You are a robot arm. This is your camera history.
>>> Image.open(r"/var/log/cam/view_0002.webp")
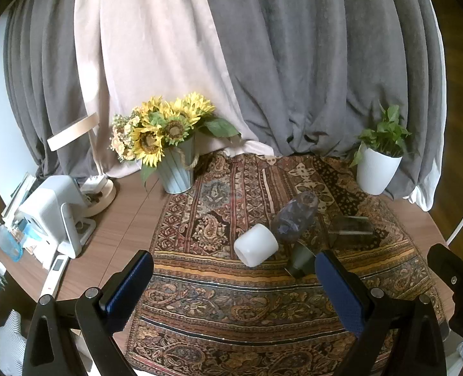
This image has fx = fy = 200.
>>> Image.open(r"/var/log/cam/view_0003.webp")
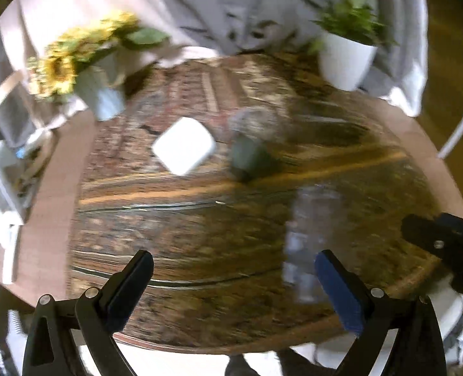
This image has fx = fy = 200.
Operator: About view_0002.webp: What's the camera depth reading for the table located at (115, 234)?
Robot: Around 44.6 centimeters.
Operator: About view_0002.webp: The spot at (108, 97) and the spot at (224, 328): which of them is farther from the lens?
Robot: The spot at (108, 97), I'd say.
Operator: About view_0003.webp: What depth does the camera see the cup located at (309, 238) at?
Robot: Somewhere near 22.2 centimeters.
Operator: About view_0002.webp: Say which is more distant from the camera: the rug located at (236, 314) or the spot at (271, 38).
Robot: It would be the spot at (271, 38).
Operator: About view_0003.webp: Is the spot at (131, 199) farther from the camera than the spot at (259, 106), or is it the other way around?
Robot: The spot at (259, 106) is further.
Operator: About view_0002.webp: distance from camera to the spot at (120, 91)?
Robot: 49.3 centimeters or so.
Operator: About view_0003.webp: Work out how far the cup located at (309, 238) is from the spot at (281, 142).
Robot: Somewhere around 16.0 centimeters.
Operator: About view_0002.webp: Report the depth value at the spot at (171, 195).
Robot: The camera is 56.4 centimeters from the spot at (171, 195).
